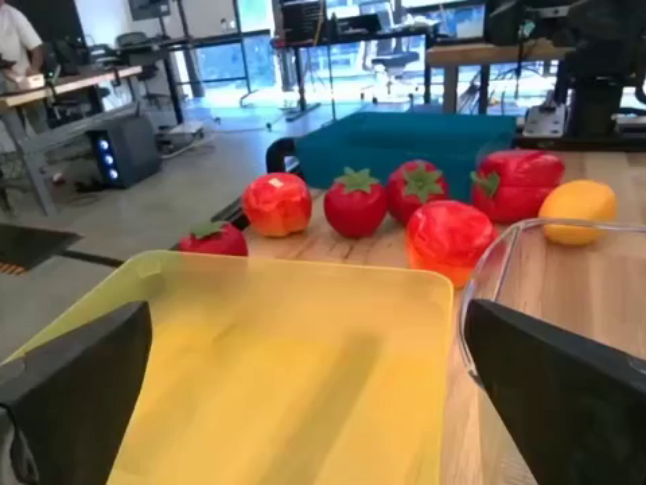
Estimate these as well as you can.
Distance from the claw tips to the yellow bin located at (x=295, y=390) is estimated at 20.9 centimetres.
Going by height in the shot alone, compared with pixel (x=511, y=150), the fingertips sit lower.
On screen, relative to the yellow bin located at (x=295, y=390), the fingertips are higher.
